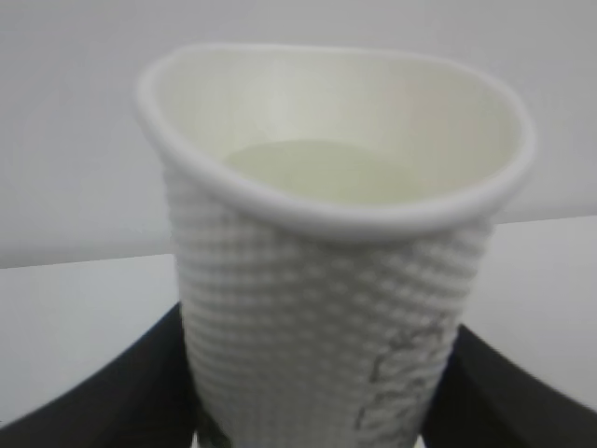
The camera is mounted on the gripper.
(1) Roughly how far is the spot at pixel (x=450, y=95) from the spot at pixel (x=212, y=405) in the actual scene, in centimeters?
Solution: 8.5 centimetres.
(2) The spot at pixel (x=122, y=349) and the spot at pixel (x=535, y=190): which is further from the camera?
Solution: The spot at pixel (x=535, y=190).
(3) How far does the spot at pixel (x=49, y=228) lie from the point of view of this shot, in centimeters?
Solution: 38.9 centimetres.
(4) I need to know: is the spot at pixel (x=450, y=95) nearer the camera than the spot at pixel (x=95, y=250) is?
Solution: Yes.
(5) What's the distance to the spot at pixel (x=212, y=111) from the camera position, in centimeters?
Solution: 11.7 centimetres.
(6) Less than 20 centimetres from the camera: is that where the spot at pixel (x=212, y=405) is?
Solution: Yes.
